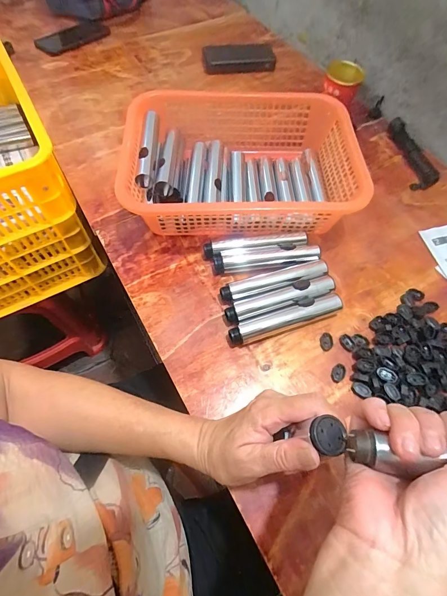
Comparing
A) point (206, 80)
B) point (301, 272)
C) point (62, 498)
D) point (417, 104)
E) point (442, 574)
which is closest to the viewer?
point (442, 574)

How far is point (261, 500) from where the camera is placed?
1.061 feet

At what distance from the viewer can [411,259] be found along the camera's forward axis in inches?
18.37

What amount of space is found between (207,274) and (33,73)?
59.7cm

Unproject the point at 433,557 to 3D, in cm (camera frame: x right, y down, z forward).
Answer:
(10.1, 12.5, 15.2)

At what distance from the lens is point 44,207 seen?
0.522m

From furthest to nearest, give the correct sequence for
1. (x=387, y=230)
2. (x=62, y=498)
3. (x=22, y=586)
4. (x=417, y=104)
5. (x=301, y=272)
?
(x=417, y=104)
(x=387, y=230)
(x=301, y=272)
(x=62, y=498)
(x=22, y=586)

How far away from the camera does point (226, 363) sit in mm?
391

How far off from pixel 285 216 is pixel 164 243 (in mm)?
184

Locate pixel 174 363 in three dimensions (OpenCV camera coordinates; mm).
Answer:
(-60, 81, 389)

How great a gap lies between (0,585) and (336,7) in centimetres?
92.2

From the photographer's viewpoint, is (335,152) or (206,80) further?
(206,80)

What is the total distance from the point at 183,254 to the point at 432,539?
39.6 centimetres

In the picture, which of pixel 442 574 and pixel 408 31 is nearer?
pixel 442 574

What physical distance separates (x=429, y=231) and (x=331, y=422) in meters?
0.407

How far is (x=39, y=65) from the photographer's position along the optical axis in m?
0.669

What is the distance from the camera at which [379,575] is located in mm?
156

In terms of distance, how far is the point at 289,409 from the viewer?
0.239 m

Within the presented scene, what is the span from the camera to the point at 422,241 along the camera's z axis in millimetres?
485

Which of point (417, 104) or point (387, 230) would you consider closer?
point (387, 230)

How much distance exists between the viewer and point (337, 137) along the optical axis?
1.632ft

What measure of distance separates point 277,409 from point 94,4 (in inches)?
40.98

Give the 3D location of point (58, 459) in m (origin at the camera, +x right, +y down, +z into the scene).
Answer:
(-0.139, 0.136, 0.266)
